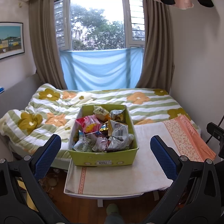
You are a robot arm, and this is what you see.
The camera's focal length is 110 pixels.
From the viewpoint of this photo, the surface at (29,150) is sixty-two centimetres away.
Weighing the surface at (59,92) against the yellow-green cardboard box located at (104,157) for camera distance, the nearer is the yellow-green cardboard box located at (104,157).
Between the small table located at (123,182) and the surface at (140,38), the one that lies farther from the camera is the surface at (140,38).
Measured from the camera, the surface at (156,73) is one hundred forty-six centimetres away.
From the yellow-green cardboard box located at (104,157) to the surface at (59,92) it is one hundred thirty centimetres.
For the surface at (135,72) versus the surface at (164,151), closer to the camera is the surface at (164,151).
